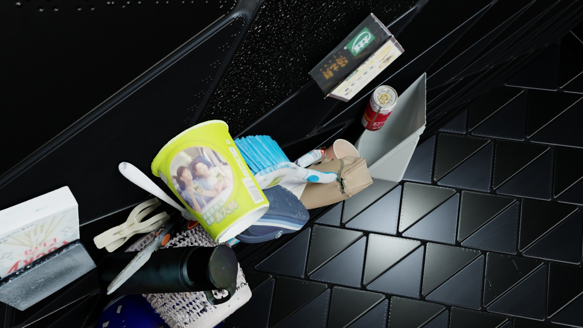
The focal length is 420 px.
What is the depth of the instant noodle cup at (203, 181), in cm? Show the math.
Opposite edges: (179, 133), (246, 229)
Real size parallel to the image plane ≈ 14.5 cm
Apparent size = √((246 - 179)² + (229 - 133)²) = 117 px
Depth = focal length × real size / apparent size = 420 × 14.5 / 117 = 52.1 cm
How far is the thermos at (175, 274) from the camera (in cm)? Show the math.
Opposite edges: (97, 268), (237, 270)
Real size parallel to the image plane ≈ 20.9 cm
Apparent size = √((237 - 97)² + (270 - 268)²) = 140 px
Depth = focal length × real size / apparent size = 420 × 20.9 / 140 = 62.7 cm
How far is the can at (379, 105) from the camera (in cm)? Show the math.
Opposite edges: (390, 86), (368, 130)
Real size parallel to the image plane ≈ 10.6 cm
Apparent size = √((390 - 368)² + (130 - 86)²) = 49 px
Depth = focal length × real size / apparent size = 420 × 10.6 / 49 = 90.9 cm
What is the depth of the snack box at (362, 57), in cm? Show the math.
Opposite edges: (321, 90), (389, 30)
Real size parallel to the image plane ≈ 12.4 cm
Apparent size = √((389 - 321)² + (90 - 30)²) = 91 px
Depth = focal length × real size / apparent size = 420 × 12.4 / 91 = 57.2 cm
